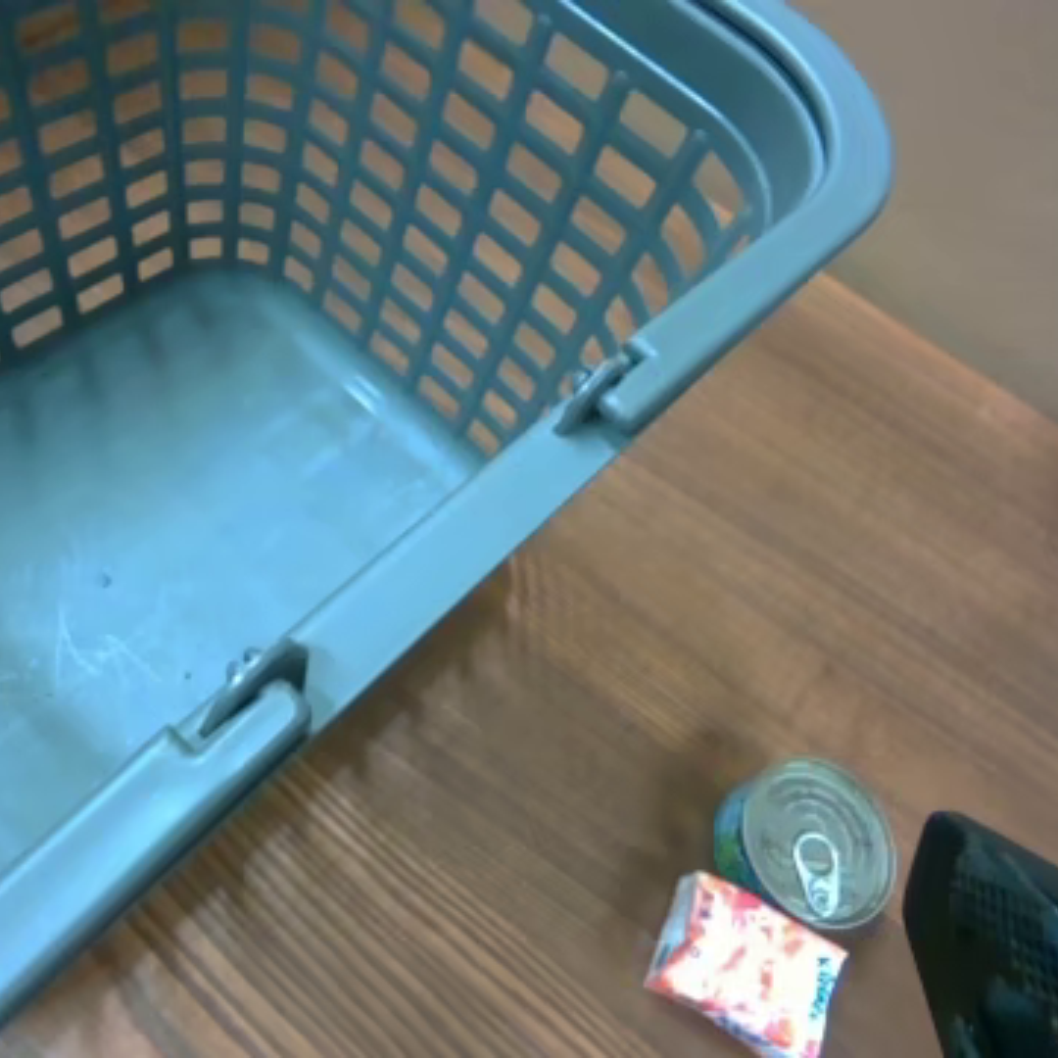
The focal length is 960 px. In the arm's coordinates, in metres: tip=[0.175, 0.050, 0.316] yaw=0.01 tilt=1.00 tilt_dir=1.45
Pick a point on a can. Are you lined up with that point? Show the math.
Can: pixel (800, 827)
Going straight down, the gripper lands at: (257, 1027)
Error right in the picture ≈ 0.234 m
Error up in the picture ≈ 0.084 m
Picture right, in the arm's axes = (cos(yaw), sin(yaw)) = (cos(0.01), sin(0.01)) = (1.000, 0.010)
Picture up, in the arm's axes = (-sin(yaw), cos(yaw)) = (-0.010, 1.000)
Move = error right × picture right + error up × picture up = 0.234 × (1.000, 0.010) + 0.084 × (-0.010, 1.000) = (0.233, 0.086) m
Goal = tip + move = (0.175, 0.050) + (0.233, 0.086) = (0.408, 0.136) m
Distance to move = √(0.233² + 0.086²) = 0.248 m
Lined up (within 0.02 m)? 0.248 ≥ 0.02, so no
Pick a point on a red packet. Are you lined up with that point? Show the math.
Red packet: pixel (747, 968)
Going straight down, the gripper lands at: (257, 1027)
Error right in the picture ≈ 0.199 m
Error up in the picture ≈ 0.024 m
Picture right, in the arm's axes = (cos(yaw), sin(yaw)) = (cos(0.01), sin(0.01)) = (1.000, 0.010)
Picture up, in the arm's axes = (-sin(yaw), cos(yaw)) = (-0.010, 1.000)
Move = error right × picture right + error up × picture up = 0.199 × (1.000, 0.010) + 0.024 × (-0.010, 1.000) = (0.199, 0.026) m
Goal = tip + move = (0.175, 0.050) + (0.199, 0.026) = (0.374, 0.076) m
Distance to move = √(0.199² + 0.026²) = 0.201 m
Lined up (within 0.02 m)? 0.201 ≥ 0.02, so no
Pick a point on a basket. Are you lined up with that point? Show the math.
Basket: pixel (89, 333)
Going straight down, the gripper lands at: (257, 1027)
Error right in the picture ≈ -0.115 m
Error up in the picture ≈ 0.304 m
Picture right, in the arm's axes = (cos(yaw), sin(yaw)) = (cos(0.01), sin(0.01)) = (1.000, 0.010)
Picture up, in the arm's axes = (-sin(yaw), cos(yaw)) = (-0.010, 1.000)
Move = error right × picture right + error up × picture up = -0.115 × (1.000, 0.010) + 0.304 × (-0.010, 1.000) = (-0.118, 0.303) m
Goal = tip + move = (0.175, 0.050) + (-0.118, 0.303) = (0.057, 0.353) m
Distance to move = √((-0.118)² + 0.303²) = 0.325 m
Lined up (within 0.02 m)? 0.325 ≥ 0.02, so no
